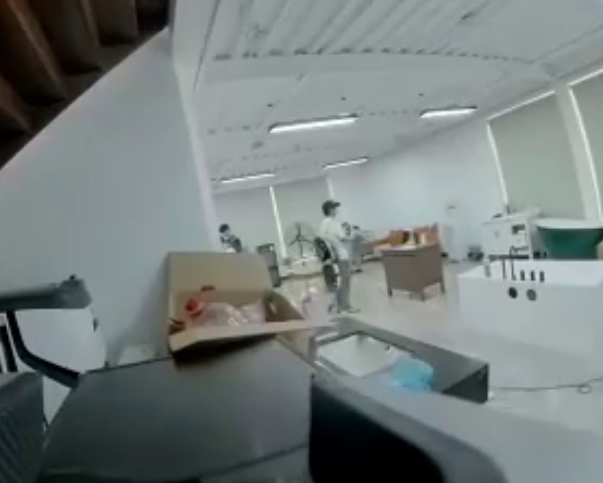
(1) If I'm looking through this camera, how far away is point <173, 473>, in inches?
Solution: The distance from the camera to point <173, 473> is 15.7 in.
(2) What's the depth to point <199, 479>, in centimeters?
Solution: In camera coordinates, point <199, 479> has a depth of 39.8 cm.
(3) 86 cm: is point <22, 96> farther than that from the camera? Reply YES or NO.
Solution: YES
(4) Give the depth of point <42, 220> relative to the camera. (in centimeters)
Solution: Point <42, 220> appears at a camera distance of 136.7 cm.
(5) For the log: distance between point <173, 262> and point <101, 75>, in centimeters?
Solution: The straight-line distance between point <173, 262> and point <101, 75> is 115.5 cm.
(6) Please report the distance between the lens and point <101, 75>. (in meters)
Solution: In camera coordinates, point <101, 75> has a depth of 1.452 m.
